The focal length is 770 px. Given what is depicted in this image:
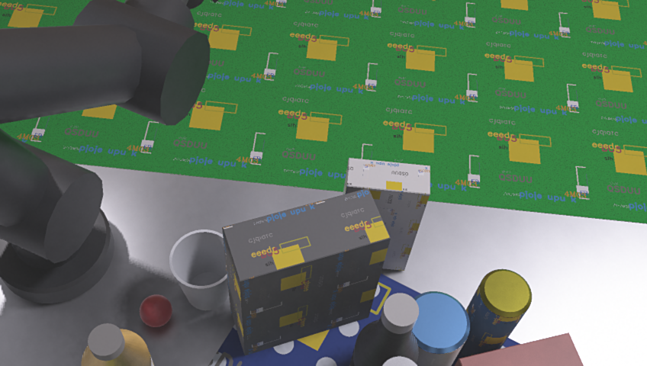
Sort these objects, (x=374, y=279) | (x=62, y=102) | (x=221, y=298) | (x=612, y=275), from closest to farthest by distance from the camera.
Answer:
1. (x=62, y=102)
2. (x=374, y=279)
3. (x=221, y=298)
4. (x=612, y=275)

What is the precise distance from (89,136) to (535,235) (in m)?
1.187

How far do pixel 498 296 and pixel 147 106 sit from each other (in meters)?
0.395

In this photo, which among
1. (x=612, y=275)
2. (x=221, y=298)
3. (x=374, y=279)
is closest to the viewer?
(x=374, y=279)

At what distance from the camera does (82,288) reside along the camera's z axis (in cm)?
87.7

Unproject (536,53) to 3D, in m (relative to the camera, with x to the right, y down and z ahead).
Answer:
(0.563, -0.341, 2.043)

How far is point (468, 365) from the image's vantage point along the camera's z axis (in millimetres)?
797

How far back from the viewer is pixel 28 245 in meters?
0.774

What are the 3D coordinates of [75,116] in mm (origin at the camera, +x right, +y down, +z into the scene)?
(-591, -159, 1844)

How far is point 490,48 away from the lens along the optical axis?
2.043 m

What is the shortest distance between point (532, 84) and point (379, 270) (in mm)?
1334

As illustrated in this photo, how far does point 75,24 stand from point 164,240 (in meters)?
0.290

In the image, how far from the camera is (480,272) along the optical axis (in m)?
0.936

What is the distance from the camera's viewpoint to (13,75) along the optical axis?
0.611 m

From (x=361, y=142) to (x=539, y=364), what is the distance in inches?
43.22

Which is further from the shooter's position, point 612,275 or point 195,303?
point 612,275

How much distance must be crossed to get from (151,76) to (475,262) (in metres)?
0.450

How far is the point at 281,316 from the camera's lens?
80.0 centimetres

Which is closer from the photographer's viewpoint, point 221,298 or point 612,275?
point 221,298

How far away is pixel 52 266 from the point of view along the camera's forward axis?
864 millimetres

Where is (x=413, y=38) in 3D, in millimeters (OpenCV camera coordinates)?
(239, -382, 2045)

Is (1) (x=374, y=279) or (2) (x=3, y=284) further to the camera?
(2) (x=3, y=284)

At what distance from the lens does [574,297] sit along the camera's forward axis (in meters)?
0.925
